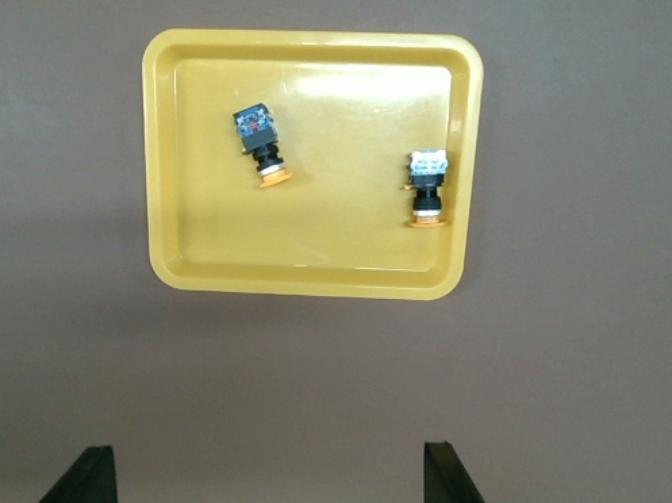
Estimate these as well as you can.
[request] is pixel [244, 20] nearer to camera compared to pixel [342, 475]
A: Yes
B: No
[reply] A
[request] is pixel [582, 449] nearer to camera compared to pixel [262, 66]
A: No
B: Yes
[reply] A
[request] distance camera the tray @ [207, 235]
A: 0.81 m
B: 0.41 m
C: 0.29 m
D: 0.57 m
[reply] D
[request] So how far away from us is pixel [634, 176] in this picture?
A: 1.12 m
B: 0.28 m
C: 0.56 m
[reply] C
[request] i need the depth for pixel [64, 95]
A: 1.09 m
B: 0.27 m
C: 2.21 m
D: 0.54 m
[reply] D
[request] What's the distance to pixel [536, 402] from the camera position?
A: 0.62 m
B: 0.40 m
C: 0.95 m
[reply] A
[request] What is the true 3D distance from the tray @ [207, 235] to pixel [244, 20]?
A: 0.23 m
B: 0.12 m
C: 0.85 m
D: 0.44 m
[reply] A
